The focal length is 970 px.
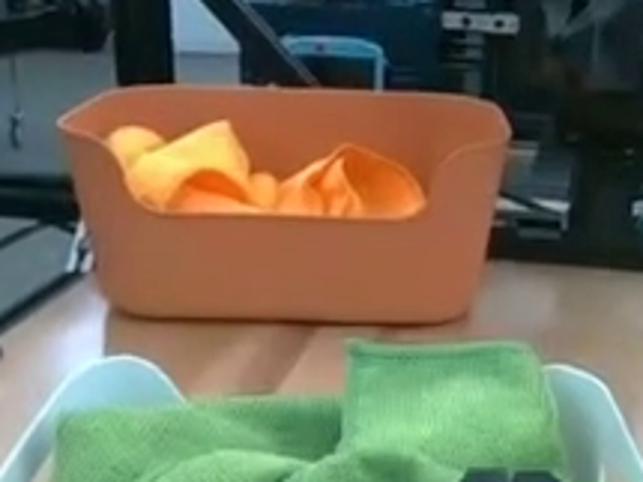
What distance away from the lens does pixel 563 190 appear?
0.757 m

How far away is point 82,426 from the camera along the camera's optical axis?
30.2 centimetres

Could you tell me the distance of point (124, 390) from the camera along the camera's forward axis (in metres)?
0.361

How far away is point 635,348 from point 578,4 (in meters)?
0.204

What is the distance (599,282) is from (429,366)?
377 millimetres

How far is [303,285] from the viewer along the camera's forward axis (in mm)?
589

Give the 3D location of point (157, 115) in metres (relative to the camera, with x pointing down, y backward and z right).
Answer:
(-0.087, -0.711, -0.114)

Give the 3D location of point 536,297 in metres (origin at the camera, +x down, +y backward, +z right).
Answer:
(0.039, -0.649, 0.147)

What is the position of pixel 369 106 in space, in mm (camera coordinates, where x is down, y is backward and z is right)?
(-95, -709, 36)

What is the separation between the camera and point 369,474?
0.875 ft

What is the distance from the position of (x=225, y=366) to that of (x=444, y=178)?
163 mm

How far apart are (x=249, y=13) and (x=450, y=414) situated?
0.486m

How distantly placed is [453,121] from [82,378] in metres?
0.408

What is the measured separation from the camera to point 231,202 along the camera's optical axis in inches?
24.02

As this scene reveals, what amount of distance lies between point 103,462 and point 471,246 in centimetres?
33.5

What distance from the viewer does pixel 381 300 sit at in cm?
59.1

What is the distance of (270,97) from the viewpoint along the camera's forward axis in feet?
2.350

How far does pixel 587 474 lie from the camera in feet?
1.073
